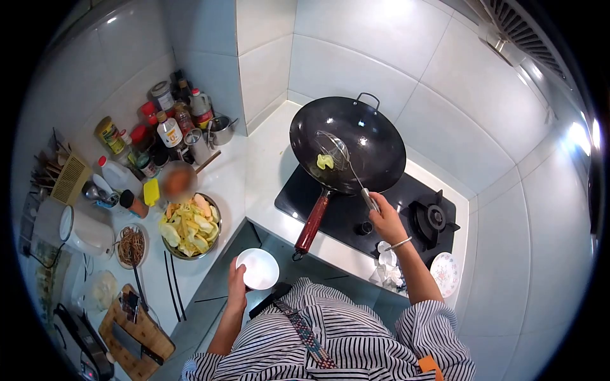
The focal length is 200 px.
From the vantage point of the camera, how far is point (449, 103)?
53.1 cm

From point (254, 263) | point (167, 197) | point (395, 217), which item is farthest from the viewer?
point (167, 197)

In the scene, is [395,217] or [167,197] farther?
[167,197]

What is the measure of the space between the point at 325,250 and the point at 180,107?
28.12 inches

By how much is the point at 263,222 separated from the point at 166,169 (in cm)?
44.1

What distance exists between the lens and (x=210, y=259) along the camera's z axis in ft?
1.79

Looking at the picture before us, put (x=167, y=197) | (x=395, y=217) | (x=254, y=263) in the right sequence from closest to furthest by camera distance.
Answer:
(x=395, y=217)
(x=254, y=263)
(x=167, y=197)

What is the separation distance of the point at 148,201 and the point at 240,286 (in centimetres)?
46.7

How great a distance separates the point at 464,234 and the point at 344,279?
86.0cm

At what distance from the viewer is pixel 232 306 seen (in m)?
0.37

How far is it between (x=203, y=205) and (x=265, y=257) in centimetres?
23.7

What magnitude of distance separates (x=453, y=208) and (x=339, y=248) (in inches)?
24.37

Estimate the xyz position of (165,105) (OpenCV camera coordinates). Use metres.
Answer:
(-0.573, -0.346, 0.579)

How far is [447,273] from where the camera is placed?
0.59m

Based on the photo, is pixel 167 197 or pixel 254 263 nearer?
pixel 254 263

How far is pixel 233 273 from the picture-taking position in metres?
0.43

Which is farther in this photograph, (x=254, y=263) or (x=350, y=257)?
(x=350, y=257)

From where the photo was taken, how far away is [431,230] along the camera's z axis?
2.116 ft

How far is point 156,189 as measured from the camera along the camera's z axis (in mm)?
532

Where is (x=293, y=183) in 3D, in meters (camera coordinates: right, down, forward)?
(-0.045, -0.026, 0.688)

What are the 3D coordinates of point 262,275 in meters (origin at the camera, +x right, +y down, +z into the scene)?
(-0.122, 0.235, 0.494)

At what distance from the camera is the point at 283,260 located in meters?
1.31

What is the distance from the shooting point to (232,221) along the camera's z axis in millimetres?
613
